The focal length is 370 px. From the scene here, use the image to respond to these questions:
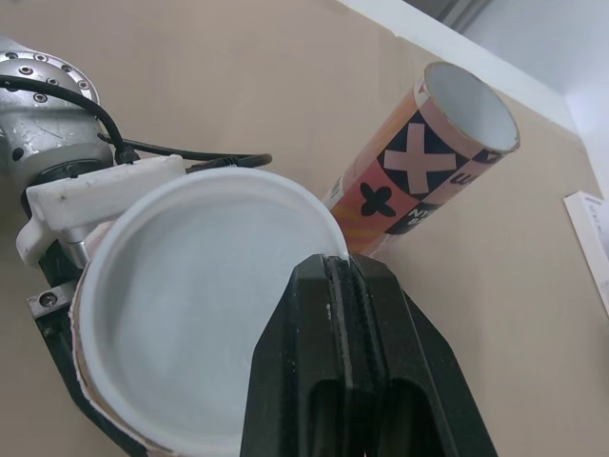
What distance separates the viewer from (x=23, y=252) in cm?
16.4

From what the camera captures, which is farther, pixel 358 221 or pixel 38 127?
pixel 358 221

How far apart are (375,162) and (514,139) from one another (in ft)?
0.260

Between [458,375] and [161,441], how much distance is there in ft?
0.214

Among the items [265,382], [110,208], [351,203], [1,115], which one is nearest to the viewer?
[265,382]

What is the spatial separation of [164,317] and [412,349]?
64 mm

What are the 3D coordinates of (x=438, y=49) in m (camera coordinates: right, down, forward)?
(0.201, -0.278, 0.571)

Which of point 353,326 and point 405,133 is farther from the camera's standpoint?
point 405,133

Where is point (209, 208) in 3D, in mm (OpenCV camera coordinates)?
(-27, -6, 103)

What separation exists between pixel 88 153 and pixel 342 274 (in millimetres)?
165

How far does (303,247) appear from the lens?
106mm

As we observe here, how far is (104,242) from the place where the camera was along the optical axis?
91mm

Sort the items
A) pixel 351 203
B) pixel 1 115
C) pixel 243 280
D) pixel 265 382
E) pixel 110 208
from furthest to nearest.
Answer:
pixel 351 203, pixel 1 115, pixel 110 208, pixel 243 280, pixel 265 382

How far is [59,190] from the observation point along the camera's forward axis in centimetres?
13.2

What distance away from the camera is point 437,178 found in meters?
0.217

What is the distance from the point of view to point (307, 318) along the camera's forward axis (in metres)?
0.066

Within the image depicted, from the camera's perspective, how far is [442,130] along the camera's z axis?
7.73 inches

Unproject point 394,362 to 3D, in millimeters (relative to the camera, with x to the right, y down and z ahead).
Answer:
(14, 21, 59)

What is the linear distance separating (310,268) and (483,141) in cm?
15.1

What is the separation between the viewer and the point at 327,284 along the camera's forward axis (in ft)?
0.265

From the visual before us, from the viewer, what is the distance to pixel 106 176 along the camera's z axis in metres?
0.137

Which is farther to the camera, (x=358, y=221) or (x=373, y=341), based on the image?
(x=358, y=221)
